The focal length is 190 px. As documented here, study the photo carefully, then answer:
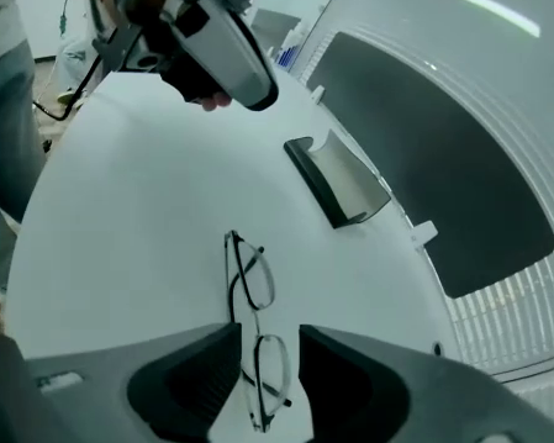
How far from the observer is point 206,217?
0.17m

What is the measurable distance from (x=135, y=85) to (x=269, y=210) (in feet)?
1.09

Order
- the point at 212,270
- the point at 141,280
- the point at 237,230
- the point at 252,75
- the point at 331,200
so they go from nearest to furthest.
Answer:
the point at 252,75 < the point at 141,280 < the point at 212,270 < the point at 237,230 < the point at 331,200

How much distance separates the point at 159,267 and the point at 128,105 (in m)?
0.26

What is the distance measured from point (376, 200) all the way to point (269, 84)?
234 millimetres

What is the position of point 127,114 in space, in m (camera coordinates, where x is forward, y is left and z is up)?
(0.195, 0.204, 0.152)

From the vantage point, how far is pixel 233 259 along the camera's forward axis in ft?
0.51

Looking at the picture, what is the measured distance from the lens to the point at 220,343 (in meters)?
0.07

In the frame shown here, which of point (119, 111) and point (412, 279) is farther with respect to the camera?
point (412, 279)

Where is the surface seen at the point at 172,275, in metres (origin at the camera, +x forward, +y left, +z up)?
(0.127, 0.080, -0.041)

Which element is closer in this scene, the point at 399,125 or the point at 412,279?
the point at 412,279

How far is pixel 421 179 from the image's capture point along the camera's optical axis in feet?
1.07

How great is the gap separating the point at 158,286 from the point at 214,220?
0.251ft

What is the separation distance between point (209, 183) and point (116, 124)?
15.9cm

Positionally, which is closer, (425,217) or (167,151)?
(167,151)

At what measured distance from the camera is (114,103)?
196 mm

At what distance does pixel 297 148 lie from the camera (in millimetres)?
281

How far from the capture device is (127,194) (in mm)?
143

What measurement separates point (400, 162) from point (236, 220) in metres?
0.38

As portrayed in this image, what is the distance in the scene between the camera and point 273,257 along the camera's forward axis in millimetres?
175

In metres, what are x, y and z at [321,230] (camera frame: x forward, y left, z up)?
(0.226, -0.055, -0.010)

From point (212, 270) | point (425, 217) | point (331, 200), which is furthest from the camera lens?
point (425, 217)

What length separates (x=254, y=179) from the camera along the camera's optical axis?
0.731ft
